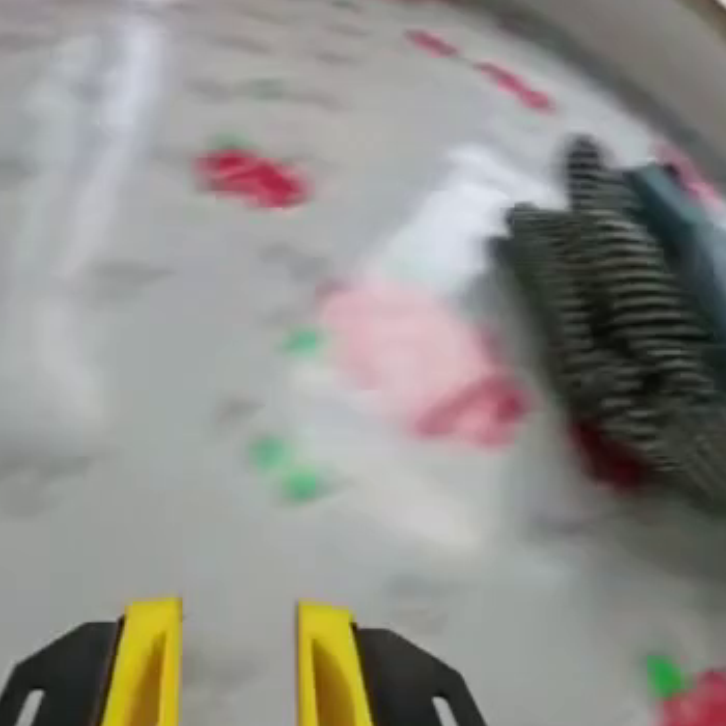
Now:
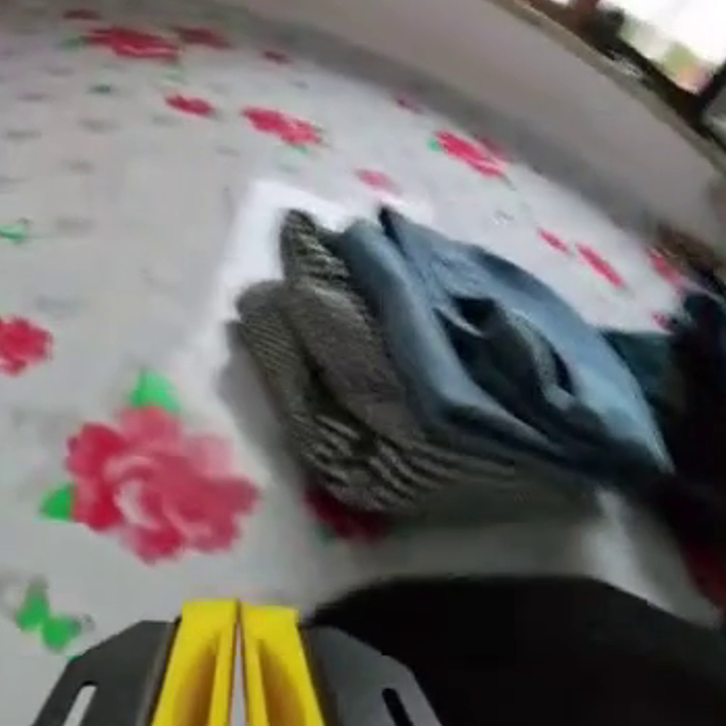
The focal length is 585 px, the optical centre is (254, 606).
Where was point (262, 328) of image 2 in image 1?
[535, 245]
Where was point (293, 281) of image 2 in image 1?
[579, 205]
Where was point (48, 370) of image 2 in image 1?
[303, 215]
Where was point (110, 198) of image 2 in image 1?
[362, 91]
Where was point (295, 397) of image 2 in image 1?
[568, 321]
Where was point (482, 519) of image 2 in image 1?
[711, 513]
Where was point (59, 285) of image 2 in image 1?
[313, 145]
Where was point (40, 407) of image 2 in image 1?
[293, 245]
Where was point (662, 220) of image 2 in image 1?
out of view
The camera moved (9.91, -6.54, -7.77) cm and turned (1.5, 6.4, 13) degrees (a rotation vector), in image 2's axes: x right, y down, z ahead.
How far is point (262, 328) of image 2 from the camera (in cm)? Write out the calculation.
Match in image 1: (535, 245)
Lens distortion: too large to triangulate
Estimated depth ~ 47.7 cm
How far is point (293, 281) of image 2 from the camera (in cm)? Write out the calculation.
Match in image 1: (579, 205)
Lens distortion: too large to triangulate
Estimated depth ~ 44.0 cm
